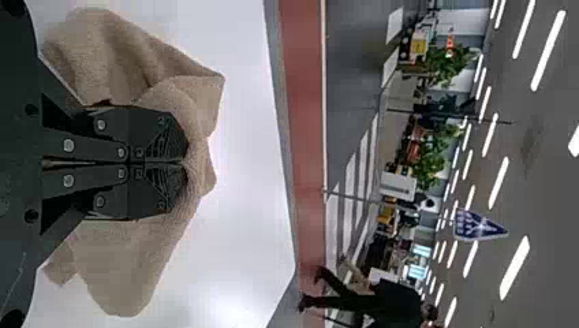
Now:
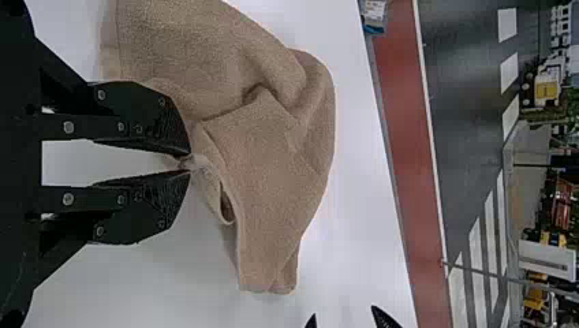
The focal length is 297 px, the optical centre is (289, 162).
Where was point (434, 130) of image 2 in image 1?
[327, 71]
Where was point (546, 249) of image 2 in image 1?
[399, 178]
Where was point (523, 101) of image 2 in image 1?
[401, 54]
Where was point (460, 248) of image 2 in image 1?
[338, 178]
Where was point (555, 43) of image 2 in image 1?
[431, 4]
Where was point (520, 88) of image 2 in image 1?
[401, 41]
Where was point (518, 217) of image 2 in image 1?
[384, 152]
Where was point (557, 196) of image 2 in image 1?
[412, 137]
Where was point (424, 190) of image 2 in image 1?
[312, 127]
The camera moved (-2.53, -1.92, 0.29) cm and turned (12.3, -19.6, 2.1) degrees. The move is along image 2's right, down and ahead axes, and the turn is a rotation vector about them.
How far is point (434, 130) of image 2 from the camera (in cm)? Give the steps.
In image 1: (327, 71)
Lens distortion: small
Without the rotation = (327, 71) rotated by (-12.3, 19.6, -2.1) degrees = (433, 129)
Shift in x = 433 − 434 = -1 px, too small to triangulate
Depth by eye ≈ 310.2 cm
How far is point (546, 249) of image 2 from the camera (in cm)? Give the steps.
In image 1: (399, 178)
Lens distortion: small
Without the rotation = (399, 178) rotated by (-12.3, 19.6, -2.1) degrees = (548, 248)
Shift in x = 548 − 546 = 2 px, too small to triangulate
Depth by eye ≈ 604.3 cm
